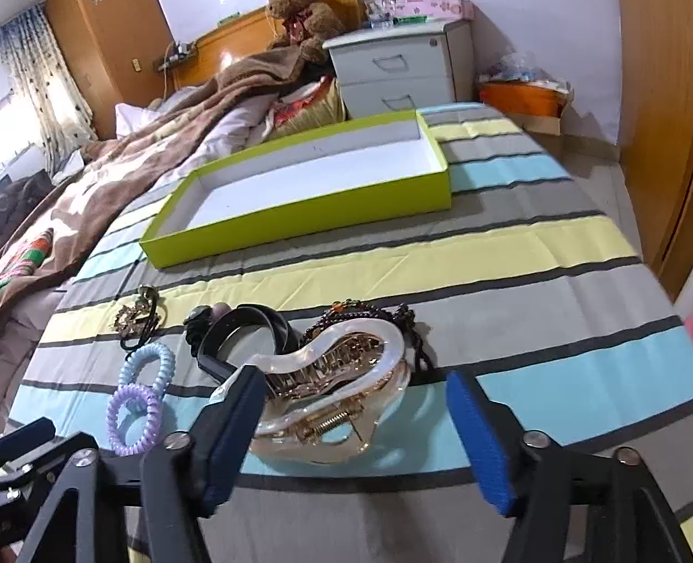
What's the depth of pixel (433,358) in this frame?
16.4 centimetres

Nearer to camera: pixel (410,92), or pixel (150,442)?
pixel (150,442)

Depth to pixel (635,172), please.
78.9 centimetres

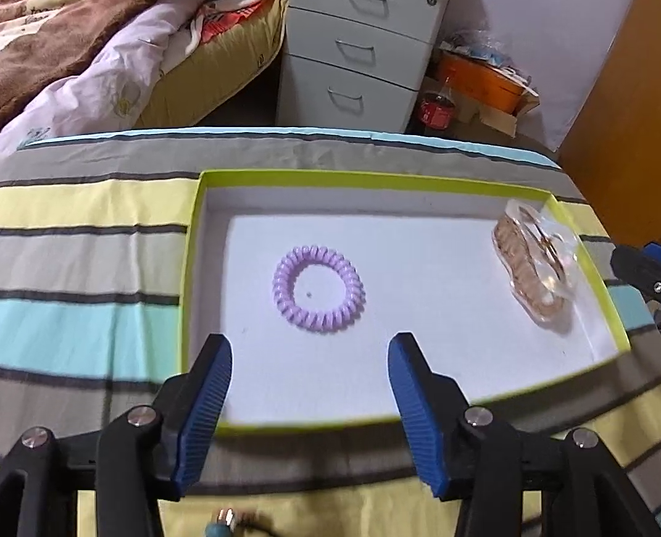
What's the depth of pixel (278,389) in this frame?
18.1 centimetres

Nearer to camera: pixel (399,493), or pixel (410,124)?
pixel (399,493)

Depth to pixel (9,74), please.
38.0 centimetres

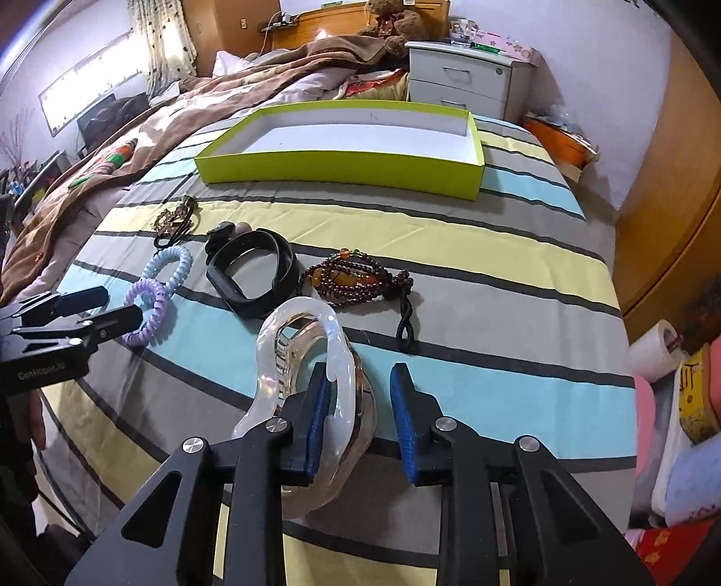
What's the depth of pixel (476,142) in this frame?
20.5 centimetres

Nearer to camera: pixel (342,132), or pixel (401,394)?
pixel (401,394)

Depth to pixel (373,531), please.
8.9 centimetres

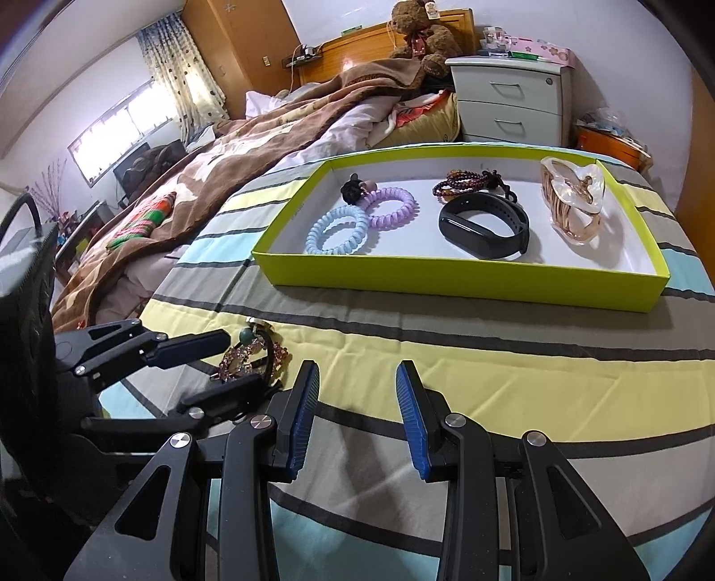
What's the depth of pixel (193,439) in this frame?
6.5 centimetres

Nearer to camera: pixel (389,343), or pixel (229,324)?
pixel (389,343)

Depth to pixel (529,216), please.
17.2 centimetres

